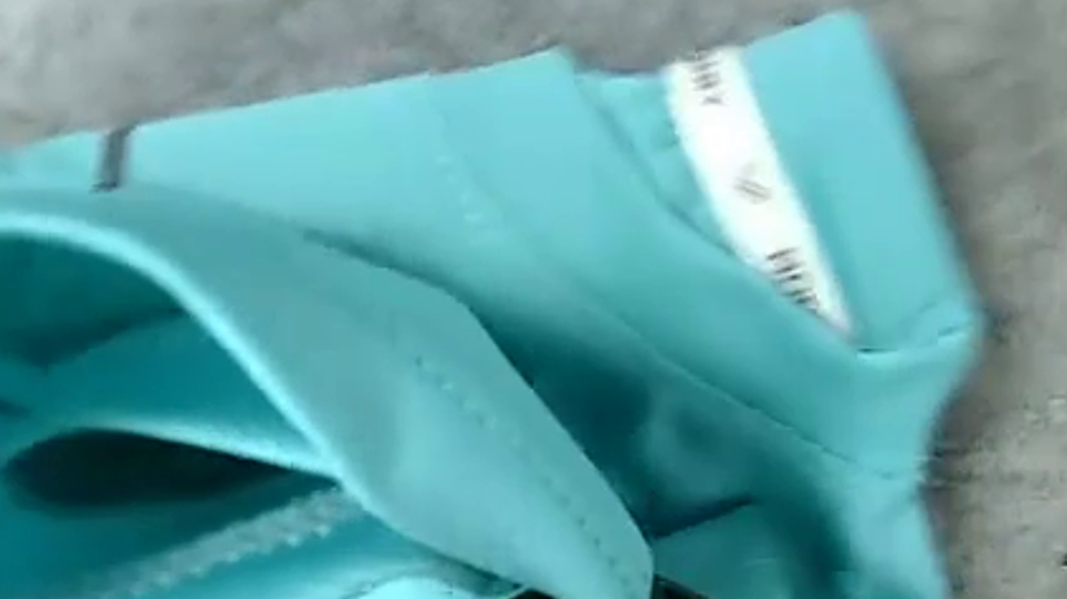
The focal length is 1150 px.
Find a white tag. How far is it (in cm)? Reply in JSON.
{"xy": [704, 102], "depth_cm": 15.9}
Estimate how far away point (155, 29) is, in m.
0.176
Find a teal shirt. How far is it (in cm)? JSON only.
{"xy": [529, 322], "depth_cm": 15.9}
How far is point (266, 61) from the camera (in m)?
0.177
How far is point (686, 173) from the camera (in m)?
0.160
